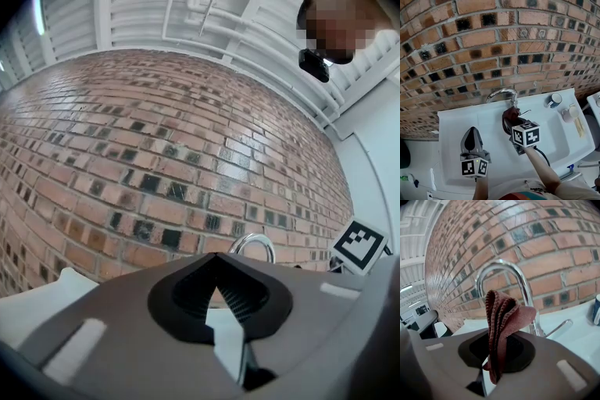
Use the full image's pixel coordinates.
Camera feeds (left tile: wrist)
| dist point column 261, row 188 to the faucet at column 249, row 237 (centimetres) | 23.1 |
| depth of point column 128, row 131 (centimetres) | 33.6 |
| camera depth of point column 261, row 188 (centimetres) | 38.6 |
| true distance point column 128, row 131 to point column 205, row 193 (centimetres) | 33.0 |
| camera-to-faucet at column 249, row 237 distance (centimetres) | 22.8 |
